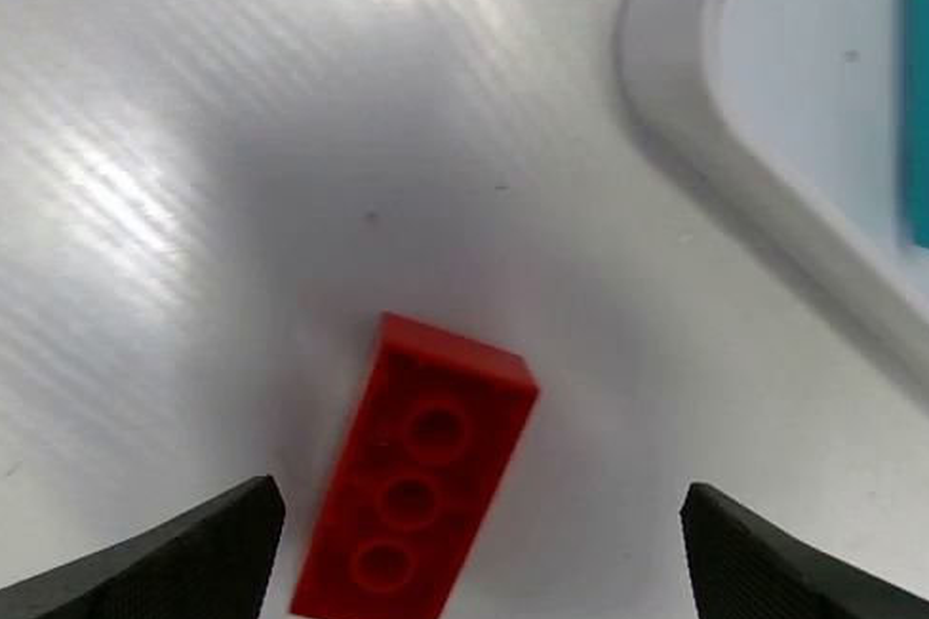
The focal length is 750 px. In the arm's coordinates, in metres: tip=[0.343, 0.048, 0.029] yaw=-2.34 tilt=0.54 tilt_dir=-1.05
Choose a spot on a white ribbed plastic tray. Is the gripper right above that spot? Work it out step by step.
White ribbed plastic tray: at (762, 52)
Going straight down, the gripper lands at: (477, 493)
Gap right in the picture ~ 0.056 m
Gap up in the picture ~ 0.083 m
Picture right, in the arm's axes = (cos(yaw), sin(yaw)) = (cos(-2.34), sin(-2.34)) = (-0.696, -0.718)
Picture up, in the arm's axes = (-sin(yaw), cos(yaw)) = (0.718, -0.696)
Move = gap right * picture right + gap up * picture up = 0.056 * (-0.696, -0.718) + 0.083 * (0.718, -0.696) = (0.021, -0.098) m
Target = tip + move = (0.343, 0.048) + (0.021, -0.098) = (0.364, -0.050) m
Length of the move = sqrt(0.021**2 + (-0.098)**2) = 0.100 m
Lined up (within 0.02 m)? 0.100 >= 0.02, so no
